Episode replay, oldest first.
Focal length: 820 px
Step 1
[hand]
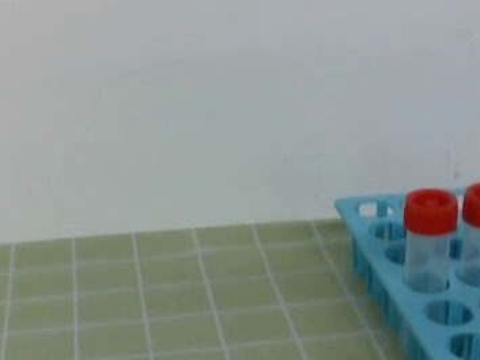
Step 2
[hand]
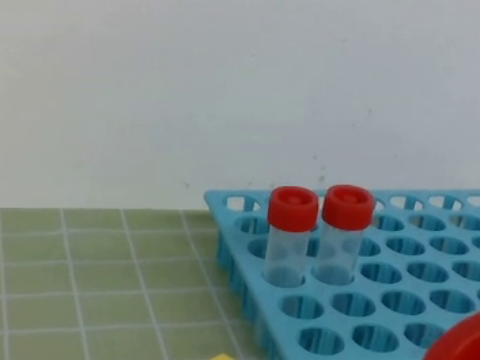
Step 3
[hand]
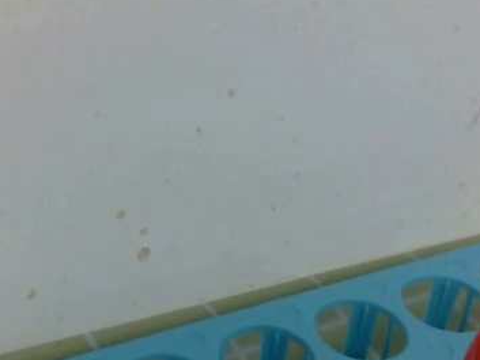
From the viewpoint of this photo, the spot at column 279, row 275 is 0.377 m away.
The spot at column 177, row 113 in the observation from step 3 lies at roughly 0.305 m from the camera.
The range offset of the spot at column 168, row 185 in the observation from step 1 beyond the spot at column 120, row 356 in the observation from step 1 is 0.137 m.
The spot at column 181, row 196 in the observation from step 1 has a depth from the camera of 0.683 m.
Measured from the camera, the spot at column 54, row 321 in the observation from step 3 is 0.330 m away.
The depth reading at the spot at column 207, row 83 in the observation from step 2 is 0.656 m.
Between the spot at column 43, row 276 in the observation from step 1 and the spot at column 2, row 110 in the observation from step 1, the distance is 0.132 m.
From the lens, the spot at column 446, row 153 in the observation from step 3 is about 0.389 m away.
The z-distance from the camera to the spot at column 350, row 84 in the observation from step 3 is 0.338 m.
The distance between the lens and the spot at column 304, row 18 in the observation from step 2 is 0.650 m.
